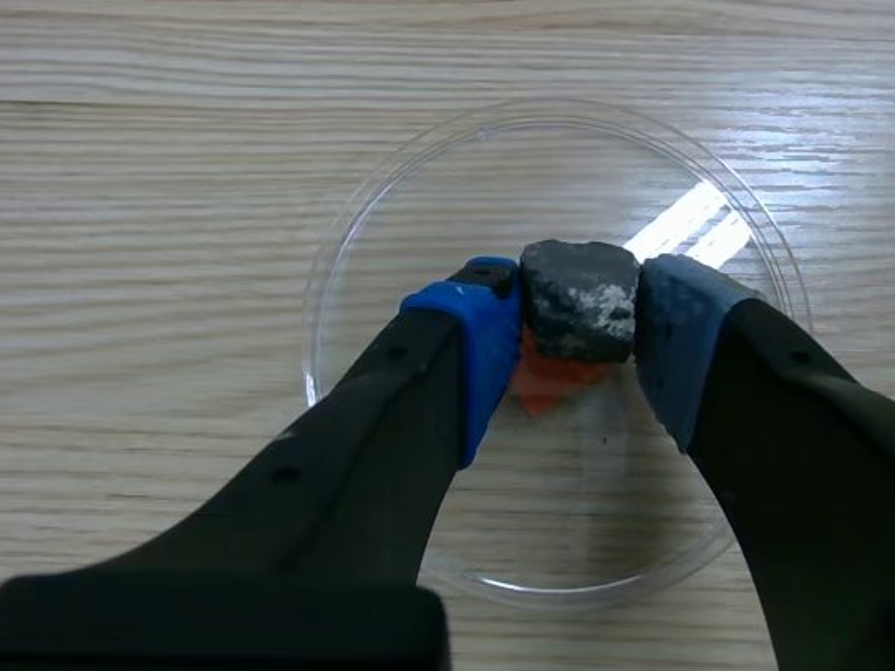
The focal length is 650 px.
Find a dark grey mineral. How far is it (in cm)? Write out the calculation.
Location: (577, 285)
Endpoints: (522, 299), (633, 304)
Size in the image = √((633 - 522)² + (304 - 299)²) = 111 px
Actual size ≈ 2.2 cm
Depth = focal length × actual size / size in the image = 650 × 2.2 / 111 = 12.9 cm
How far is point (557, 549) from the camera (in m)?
0.114
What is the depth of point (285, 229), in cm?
12.8
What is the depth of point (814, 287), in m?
0.127
